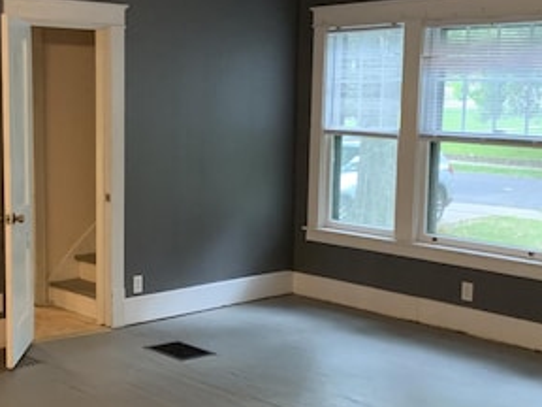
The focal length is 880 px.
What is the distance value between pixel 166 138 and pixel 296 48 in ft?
4.69

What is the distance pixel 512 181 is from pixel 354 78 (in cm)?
142

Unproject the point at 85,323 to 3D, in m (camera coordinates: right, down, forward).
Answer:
(-1.26, 0.81, 5.87)

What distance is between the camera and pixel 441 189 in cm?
613

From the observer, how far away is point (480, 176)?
5.94 m

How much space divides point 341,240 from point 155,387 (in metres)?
2.43

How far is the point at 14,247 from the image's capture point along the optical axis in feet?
15.3

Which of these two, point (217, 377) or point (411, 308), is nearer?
point (217, 377)

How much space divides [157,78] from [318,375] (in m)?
2.29

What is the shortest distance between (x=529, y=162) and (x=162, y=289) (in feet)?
8.20

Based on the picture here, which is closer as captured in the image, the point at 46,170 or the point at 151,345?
the point at 151,345

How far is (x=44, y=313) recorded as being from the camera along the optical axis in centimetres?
612

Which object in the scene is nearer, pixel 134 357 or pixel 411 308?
pixel 134 357

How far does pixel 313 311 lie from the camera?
639 cm

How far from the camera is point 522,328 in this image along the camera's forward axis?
5.71 metres

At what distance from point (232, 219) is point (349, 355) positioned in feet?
5.26

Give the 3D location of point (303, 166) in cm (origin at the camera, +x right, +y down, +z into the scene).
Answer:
(24, -28, 687)

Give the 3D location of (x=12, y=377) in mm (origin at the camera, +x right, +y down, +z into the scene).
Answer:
(-1398, 944, 4609)

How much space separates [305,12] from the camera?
22.1 ft

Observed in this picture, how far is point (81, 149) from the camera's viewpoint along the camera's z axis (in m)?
6.57

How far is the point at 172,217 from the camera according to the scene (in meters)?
6.09
